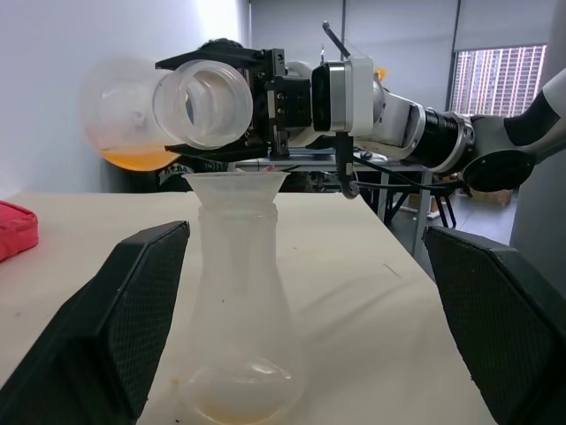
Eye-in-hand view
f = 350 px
**Estimate depth: the spot at pixel (513, 310). I need it in centimetres.**
6.4 cm

**how far is the spot at pixel (287, 91) from the spot at pixel (482, 360) in real life
I need it in centimetres.**
22.1 cm

**Give me the depth of the spot at pixel (462, 289). I need it in centimetres.**
8.1 cm

